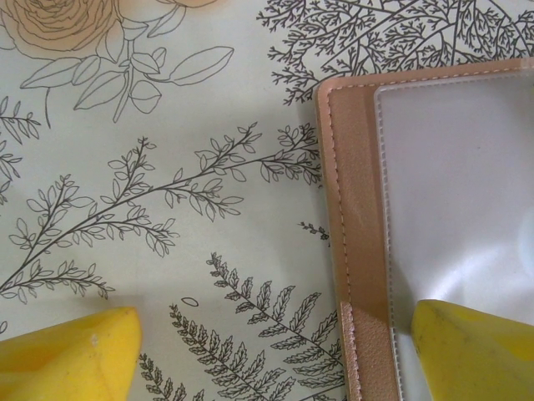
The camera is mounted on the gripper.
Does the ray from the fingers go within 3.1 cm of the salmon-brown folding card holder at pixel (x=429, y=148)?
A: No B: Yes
A
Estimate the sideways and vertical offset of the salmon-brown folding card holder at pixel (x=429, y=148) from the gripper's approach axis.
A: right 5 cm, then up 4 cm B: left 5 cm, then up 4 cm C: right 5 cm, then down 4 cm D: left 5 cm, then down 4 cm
A
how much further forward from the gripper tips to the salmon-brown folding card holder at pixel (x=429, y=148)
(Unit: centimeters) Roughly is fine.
2 cm.
